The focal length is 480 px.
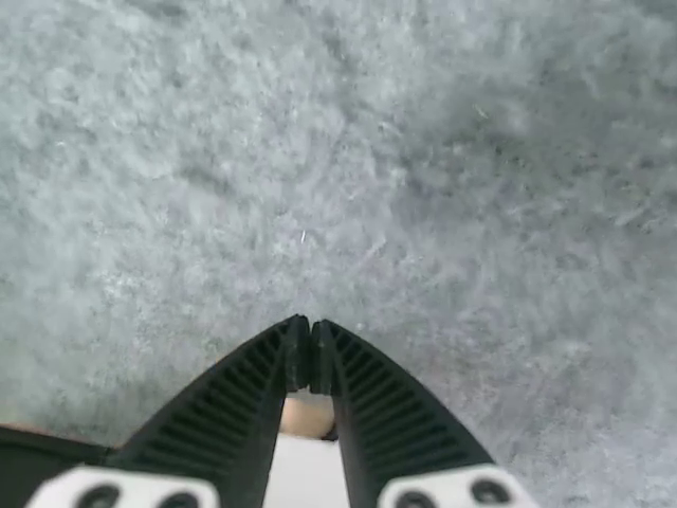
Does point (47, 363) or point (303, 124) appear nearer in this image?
point (303, 124)

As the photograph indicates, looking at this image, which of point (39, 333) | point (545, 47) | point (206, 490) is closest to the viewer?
point (206, 490)

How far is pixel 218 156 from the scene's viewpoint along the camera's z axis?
0.16 metres

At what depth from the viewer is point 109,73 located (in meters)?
0.14

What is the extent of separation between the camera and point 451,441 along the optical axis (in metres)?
0.09

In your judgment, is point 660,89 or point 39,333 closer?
point 660,89

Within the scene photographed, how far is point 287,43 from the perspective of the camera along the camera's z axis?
0.14 m

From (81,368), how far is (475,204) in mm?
170

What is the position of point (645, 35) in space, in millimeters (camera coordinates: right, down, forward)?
(86, -63, 138)

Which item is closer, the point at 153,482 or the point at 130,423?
the point at 153,482

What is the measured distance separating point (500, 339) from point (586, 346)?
0.110 ft

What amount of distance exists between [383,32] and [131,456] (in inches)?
4.87

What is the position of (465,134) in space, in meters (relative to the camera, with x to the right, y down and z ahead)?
(0.037, -0.038, 0.151)

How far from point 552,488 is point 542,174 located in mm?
154

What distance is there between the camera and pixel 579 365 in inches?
7.48

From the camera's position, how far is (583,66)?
5.58 inches

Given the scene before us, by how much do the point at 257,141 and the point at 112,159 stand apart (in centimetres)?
4.8

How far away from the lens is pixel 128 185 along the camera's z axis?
161 mm

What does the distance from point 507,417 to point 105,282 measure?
170 millimetres

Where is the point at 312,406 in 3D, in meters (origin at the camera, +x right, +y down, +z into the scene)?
(-0.015, 0.065, 0.204)

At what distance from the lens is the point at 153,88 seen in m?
0.15

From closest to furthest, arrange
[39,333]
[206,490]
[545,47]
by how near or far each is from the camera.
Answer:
1. [206,490]
2. [545,47]
3. [39,333]

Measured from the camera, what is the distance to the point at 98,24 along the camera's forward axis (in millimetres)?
140
